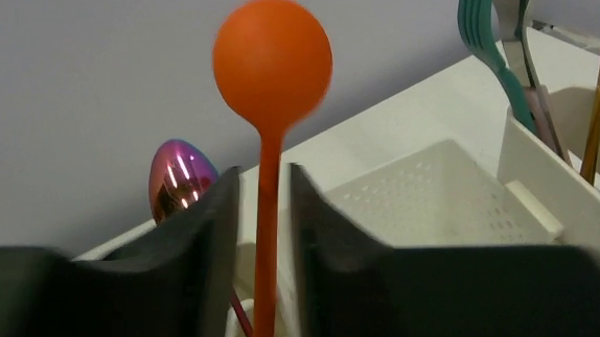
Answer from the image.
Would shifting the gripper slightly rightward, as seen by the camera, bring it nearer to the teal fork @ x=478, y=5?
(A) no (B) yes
B
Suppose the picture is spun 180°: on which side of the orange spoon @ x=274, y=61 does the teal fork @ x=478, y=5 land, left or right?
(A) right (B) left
B
